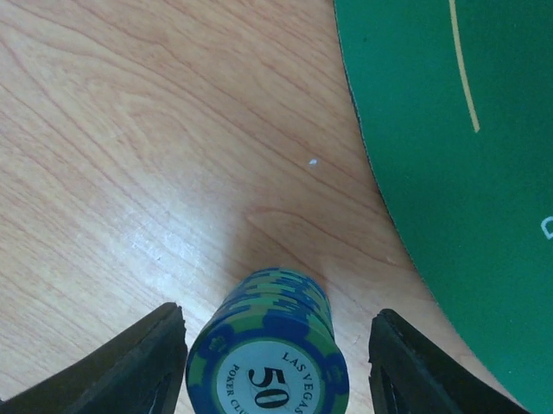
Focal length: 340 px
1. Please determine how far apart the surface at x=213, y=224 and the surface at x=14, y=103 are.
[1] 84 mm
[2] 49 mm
1
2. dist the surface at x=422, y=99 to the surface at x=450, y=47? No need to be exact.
18 mm
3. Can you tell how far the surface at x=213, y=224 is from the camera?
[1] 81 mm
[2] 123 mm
2
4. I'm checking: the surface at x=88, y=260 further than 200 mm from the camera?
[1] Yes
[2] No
2
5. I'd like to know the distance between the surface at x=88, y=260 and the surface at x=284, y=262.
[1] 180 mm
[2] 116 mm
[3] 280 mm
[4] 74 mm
4
